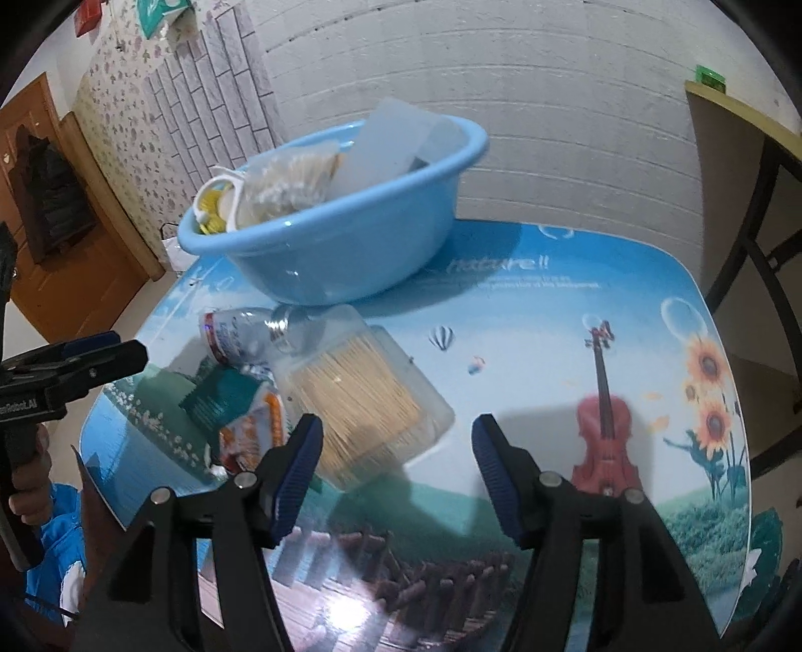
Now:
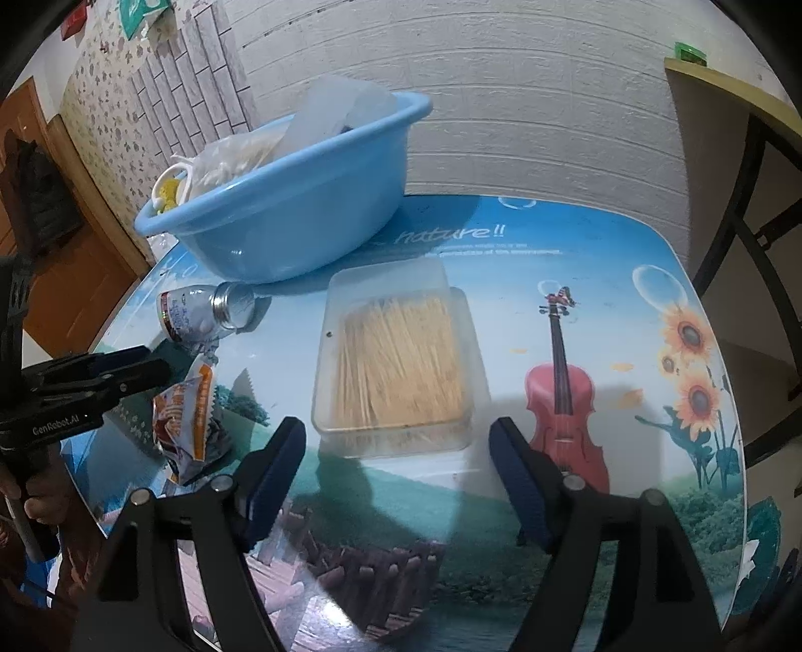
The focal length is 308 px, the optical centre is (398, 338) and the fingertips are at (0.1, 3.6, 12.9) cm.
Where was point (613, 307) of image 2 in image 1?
[644, 340]
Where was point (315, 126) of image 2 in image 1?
[381, 155]
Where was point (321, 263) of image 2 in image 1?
[378, 289]
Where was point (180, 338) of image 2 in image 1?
[227, 360]
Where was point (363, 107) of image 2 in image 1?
[435, 141]
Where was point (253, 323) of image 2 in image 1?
[309, 347]
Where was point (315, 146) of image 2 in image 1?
[388, 183]
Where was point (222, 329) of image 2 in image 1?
[275, 352]
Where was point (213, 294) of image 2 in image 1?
[269, 318]
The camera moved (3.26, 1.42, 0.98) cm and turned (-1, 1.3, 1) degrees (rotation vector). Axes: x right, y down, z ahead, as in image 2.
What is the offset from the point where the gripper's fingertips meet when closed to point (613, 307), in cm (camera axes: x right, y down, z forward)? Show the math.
In image 1: (644, 340)
Lens distortion: too large to triangulate
Depth by eye ≈ 15.0 cm
Right of the camera ≈ 12.8 cm
Down from the camera ≈ -1.8 cm
From the fingertips = (right, down, depth) - fingertips = (12.8, -1.8, 15.0) - (0.1, 3.6, 12.9) = (12.7, -5.4, 2.1) cm
Between the fingers? no
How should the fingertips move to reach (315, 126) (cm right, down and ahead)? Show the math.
In image 1: (381, 155)
Lens distortion: too large to triangulate
Depth by eye ≈ 14.0 cm
Right of the camera ≈ -4.7 cm
Down from the camera ≈ -12.0 cm
From the fingertips = (right, down, depth) - fingertips = (-4.7, -12.0, 14.0) - (0.1, 3.6, 12.9) = (-4.8, -15.6, 1.1) cm
Between the fingers? no
